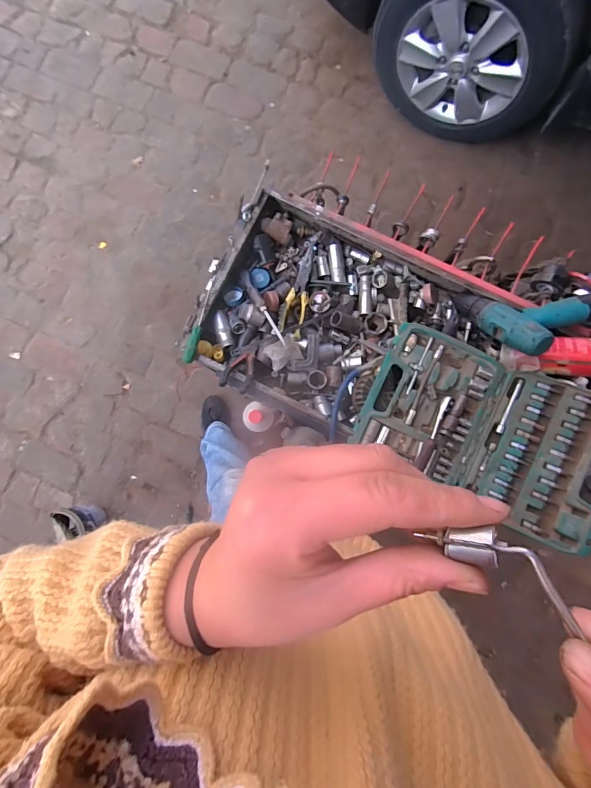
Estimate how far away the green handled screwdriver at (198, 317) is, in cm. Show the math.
Opposite edges: (209, 279), (190, 364)
Real size parallel to the image plane ≈ 15.7 cm
Apparent size = √((209 − 190)² + (364 − 279)²) = 87 px
Focal length ≈ 400 px
Depth = focal length × real size ÷ apparent size = 400 × 15.7 ÷ 87 = 72.2 cm
